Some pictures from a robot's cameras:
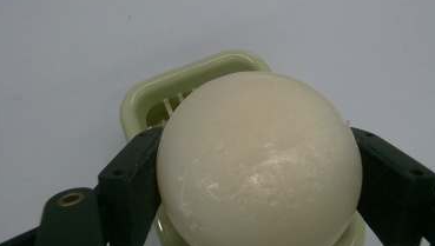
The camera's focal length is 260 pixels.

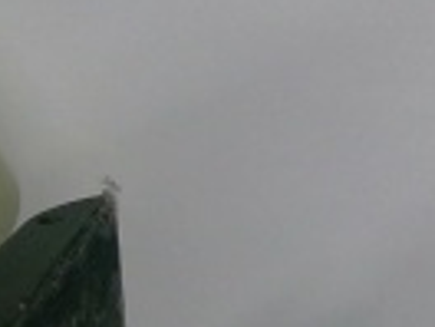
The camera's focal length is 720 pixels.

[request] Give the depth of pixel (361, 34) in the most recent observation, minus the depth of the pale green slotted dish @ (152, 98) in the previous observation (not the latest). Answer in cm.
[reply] 6.1 centimeters.
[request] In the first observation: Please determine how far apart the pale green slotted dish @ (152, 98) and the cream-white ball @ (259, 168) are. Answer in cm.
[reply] Roughly 9.3 centimeters.
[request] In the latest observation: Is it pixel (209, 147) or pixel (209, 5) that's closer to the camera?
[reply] Pixel (209, 147).
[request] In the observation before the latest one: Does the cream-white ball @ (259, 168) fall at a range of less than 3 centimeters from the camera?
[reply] No.
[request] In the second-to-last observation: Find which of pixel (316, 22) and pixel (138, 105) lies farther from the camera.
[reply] Pixel (316, 22).
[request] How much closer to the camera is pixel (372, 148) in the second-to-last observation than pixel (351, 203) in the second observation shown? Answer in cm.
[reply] 9.2 centimeters.
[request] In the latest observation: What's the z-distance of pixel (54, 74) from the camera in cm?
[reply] Roughly 20.3 centimeters.
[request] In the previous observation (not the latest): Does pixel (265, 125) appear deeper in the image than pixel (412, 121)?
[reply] No.
